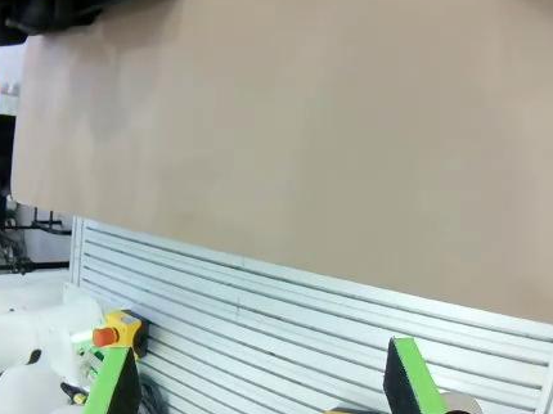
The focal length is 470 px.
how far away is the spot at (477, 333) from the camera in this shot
roughly 52.4 cm
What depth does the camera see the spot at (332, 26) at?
roughly 49.6 cm
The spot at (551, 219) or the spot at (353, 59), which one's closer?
the spot at (551, 219)
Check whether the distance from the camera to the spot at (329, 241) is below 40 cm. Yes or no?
no
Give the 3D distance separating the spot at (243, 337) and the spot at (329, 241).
roughly 31.6 cm
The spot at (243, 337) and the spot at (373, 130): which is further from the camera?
the spot at (243, 337)
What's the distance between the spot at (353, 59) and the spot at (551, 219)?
roughly 26.0 cm
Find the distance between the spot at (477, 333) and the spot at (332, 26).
roughly 40.3 cm
